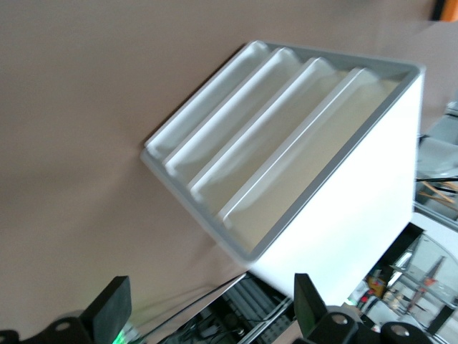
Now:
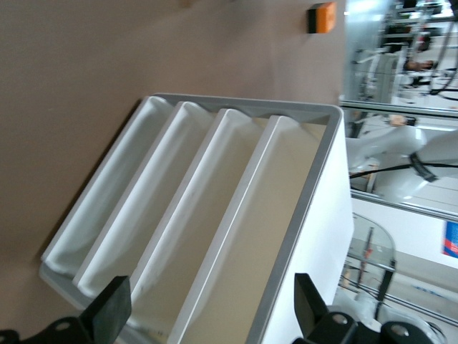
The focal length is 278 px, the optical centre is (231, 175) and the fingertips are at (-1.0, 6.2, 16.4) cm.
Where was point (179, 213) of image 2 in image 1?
[251, 134]
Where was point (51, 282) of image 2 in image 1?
[148, 161]
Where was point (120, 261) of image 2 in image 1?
[197, 162]
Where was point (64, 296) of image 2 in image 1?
[155, 174]
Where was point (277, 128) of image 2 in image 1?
[356, 80]
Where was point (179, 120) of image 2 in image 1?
[272, 64]
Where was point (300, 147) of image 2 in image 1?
[371, 101]
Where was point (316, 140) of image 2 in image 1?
[387, 94]
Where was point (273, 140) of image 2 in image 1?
[349, 89]
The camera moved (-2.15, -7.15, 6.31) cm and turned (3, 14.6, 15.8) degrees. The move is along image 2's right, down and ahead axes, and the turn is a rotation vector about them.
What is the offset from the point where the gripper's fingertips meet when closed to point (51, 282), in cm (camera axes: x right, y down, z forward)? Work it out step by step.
In image 1: (148, 161)
Lens distortion: small
With the camera's turn undone = (148, 161) rotated by (-3, -14.6, -15.8) degrees = (65, 211)
Shift in y = 211 - 282 = -71 px
Pixels from centre = 211 - 175 = 36 px
Depth = (focal length · move down - pixels from centre · move ahead) / shift = (278 · (-7.15) - 36 · 6.31) / (-71) = (-1987.7 - 227.16) / (-71) = -2214.86 / (-71) = 31.2 cm
Right of the camera ≈ -20.3 cm
Down from the camera ≈ 12.2 cm
From the fingertips = (right, down, depth) - fingertips = (-20.3, 12.2, 31.2) - (-1.0, 6.2, 16.4) = (-19.3, 6.0, 14.8) cm
Between the fingers? no
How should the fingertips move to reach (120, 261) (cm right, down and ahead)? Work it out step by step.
In image 1: (197, 162)
Lens distortion: small
With the camera's turn undone = (197, 162) rotated by (-3, -14.6, -15.8) degrees = (122, 197)
Shift in y = 197 - 261 = -64 px
Pixels from centre = 197 - 175 = 22 px
Depth = (focal length · move down - pixels from centre · move ahead) / shift = (278 · (-7.15) - 22 · 6.31) / (-64) = (-1987.7 - 138.82) / (-64) = -2126.52 / (-64) = 33.2 cm
Right of the camera = (x - centre x) · depth / focal length = (120 - 231) · 33.2 / 278 = -13.3 cm
Down from the camera = (y - centre y) · depth / focal length = (261 - 175) · 33.2 / 278 = 10.3 cm
From the fingertips = (right, down, depth) - fingertips = (-13.3, 10.3, 33.2) - (-1.0, 6.2, 16.4) = (-12.3, 4.1, 16.8) cm
Between the fingers? no
